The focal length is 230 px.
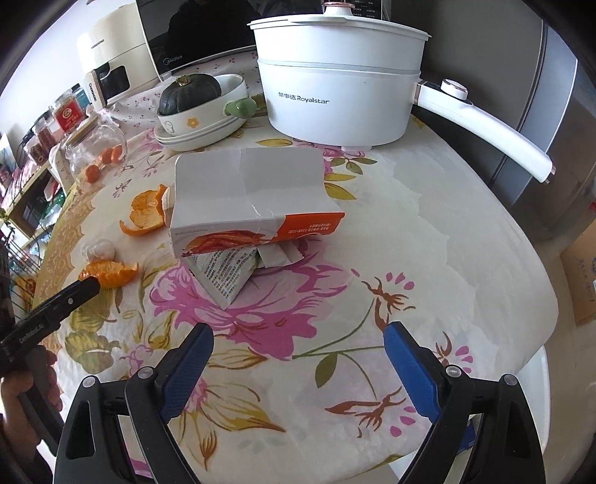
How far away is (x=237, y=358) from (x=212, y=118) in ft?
0.976

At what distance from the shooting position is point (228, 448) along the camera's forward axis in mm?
120

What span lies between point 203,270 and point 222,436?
0.135 metres

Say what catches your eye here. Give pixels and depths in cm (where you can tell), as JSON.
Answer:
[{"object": "black microwave", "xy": [194, 33]}, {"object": "round desk", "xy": [465, 238], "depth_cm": 19.2}, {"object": "grey steel fridge", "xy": [559, 148]}, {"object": "torn white-and-orange carton", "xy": [253, 208], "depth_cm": 14.2}]

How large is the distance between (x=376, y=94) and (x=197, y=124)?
0.234 meters

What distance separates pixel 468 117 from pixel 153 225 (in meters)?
0.387

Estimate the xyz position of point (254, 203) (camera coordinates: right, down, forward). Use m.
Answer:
(-0.029, -0.038, 0.145)

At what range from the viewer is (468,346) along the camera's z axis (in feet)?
0.464

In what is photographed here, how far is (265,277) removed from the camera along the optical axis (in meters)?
0.187

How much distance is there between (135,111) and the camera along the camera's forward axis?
1.099 ft

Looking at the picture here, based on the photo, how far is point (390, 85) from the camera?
6.98 inches

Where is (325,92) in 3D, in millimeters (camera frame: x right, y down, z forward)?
(27, -179, 192)

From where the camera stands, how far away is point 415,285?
0.174 m

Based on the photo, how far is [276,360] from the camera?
0.505ft

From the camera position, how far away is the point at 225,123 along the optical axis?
0.268 meters

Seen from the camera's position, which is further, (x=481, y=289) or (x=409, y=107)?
(x=409, y=107)

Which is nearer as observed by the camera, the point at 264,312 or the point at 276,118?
the point at 264,312

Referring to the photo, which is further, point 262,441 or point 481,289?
point 481,289
